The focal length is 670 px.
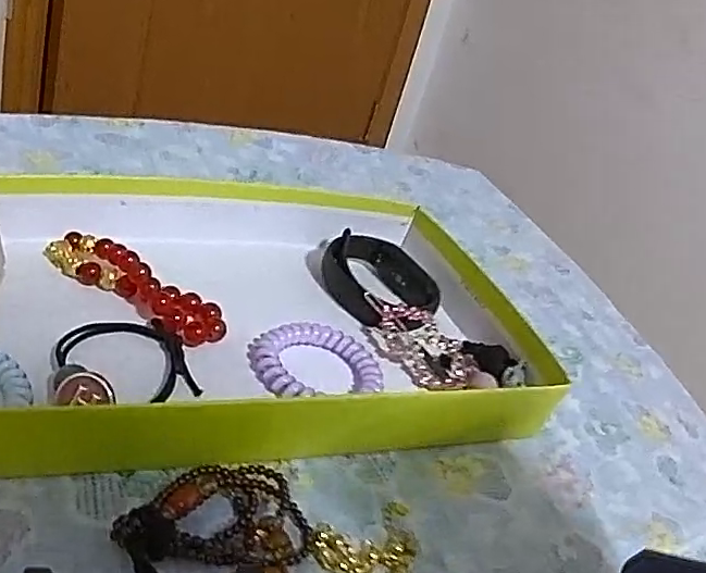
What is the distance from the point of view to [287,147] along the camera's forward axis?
0.499 m

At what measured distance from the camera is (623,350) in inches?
16.61

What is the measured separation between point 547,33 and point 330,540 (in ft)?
4.468

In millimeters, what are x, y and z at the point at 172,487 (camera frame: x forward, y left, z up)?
(193, 54, -62)

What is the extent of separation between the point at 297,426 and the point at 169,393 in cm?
5.1

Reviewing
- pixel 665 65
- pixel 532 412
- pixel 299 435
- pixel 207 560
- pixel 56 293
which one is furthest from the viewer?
pixel 665 65

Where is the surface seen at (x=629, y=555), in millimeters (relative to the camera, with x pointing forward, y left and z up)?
(261, -129, -106)

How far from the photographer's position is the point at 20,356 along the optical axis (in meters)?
0.224

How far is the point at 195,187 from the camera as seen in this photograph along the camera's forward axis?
324 millimetres

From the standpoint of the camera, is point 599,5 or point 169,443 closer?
point 169,443

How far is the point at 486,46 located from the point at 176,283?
1.340 m

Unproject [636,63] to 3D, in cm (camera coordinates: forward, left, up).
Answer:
(119.7, -58.6, 44.8)

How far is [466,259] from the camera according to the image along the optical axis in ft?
1.171

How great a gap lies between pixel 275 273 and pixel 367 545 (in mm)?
159

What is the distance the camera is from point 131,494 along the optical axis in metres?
0.194

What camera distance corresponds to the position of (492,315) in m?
0.336

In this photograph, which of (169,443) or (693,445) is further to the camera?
(693,445)

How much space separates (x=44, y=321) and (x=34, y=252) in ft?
0.169

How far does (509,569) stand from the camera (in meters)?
0.228

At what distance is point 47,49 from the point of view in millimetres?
913

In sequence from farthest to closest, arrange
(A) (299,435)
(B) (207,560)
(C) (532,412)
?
(C) (532,412), (A) (299,435), (B) (207,560)

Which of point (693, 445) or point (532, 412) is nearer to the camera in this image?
point (532, 412)

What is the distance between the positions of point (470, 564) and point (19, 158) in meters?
0.327
